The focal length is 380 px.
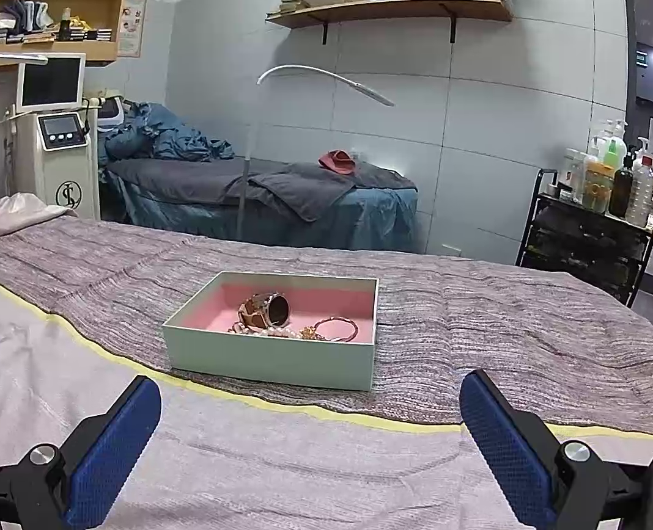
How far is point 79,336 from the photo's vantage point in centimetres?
36.0

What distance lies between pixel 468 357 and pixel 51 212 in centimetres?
95.1

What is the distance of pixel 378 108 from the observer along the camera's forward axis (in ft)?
5.250

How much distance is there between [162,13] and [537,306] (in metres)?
3.265

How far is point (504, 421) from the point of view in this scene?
82 millimetres

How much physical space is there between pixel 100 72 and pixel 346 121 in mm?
1996

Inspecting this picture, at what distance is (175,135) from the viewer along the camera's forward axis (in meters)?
1.893

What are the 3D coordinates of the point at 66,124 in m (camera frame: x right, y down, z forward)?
(-1.139, -0.629, 1.277)

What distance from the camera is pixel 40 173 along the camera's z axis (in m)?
1.186

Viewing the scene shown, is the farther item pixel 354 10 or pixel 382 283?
pixel 354 10

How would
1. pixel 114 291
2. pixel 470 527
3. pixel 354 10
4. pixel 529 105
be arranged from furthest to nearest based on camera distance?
pixel 354 10
pixel 529 105
pixel 114 291
pixel 470 527

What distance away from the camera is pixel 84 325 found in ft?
1.259

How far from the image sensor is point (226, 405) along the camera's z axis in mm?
297

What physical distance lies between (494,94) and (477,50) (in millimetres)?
198

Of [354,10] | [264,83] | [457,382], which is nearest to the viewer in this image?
[457,382]

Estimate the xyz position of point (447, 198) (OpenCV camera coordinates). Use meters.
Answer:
(0.510, -0.280, 1.501)

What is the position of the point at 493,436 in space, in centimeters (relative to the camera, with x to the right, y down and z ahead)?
(4.5, 4.6, 8.6)

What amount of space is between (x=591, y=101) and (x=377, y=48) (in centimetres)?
96.8

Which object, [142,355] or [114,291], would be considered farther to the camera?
[114,291]

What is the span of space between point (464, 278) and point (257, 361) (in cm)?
36.3

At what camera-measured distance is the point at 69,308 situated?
40.1 centimetres

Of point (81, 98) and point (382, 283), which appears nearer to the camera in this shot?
point (382, 283)

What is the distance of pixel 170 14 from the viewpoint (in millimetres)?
2400
